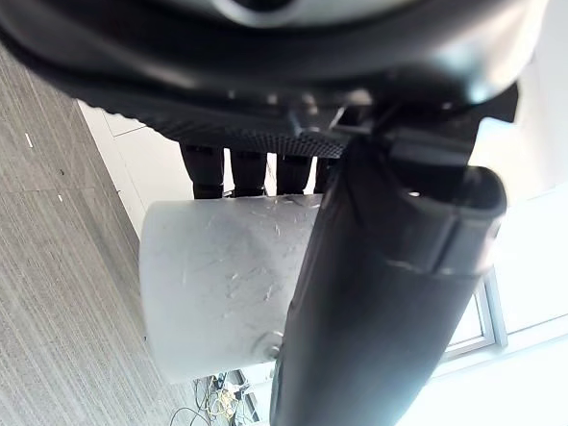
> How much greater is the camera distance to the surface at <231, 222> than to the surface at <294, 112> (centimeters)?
approx. 7.5 cm
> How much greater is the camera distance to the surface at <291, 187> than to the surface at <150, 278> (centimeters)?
approx. 4.2 cm
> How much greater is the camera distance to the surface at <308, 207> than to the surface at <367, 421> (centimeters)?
approx. 6.6 cm
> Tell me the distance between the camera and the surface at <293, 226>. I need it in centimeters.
approx. 12.6 cm
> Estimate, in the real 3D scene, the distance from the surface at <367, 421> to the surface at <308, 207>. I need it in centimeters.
approx. 8.5 cm
